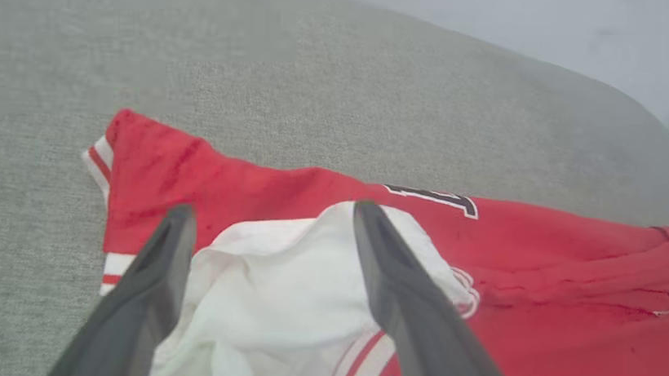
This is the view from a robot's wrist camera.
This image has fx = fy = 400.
**Question:** Is the spot at (148,221) or is the spot at (243,98) the farther one from the camera?
A) the spot at (243,98) B) the spot at (148,221)
**Answer:** A

**Question:** I want the depth gap: how far behind the spot at (71,76) is the spot at (436,2)?
A) 465 mm B) 207 mm C) 310 mm
**Answer:** A

**Question:** Checking: how far is the spot at (231,53) from my camera right now?
A) 524 mm B) 968 mm C) 284 mm D) 154 mm
**Answer:** C

